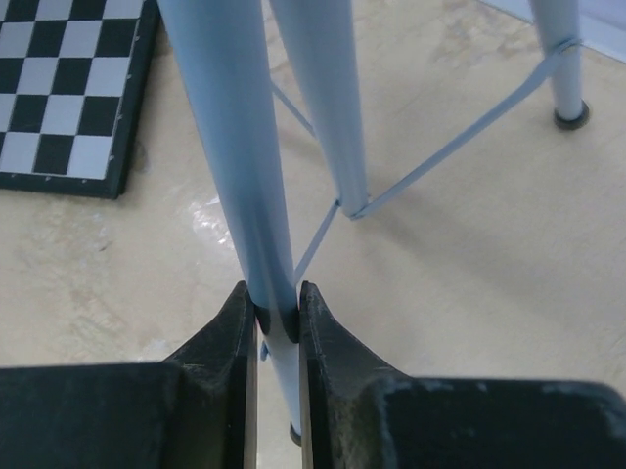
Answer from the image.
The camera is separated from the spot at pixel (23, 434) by 29 mm.
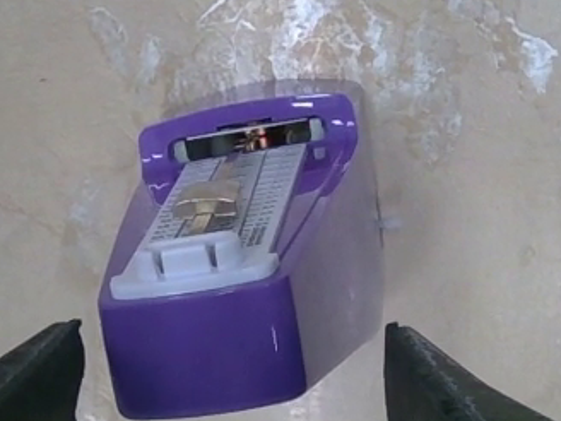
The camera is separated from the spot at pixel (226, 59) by 328 mm.
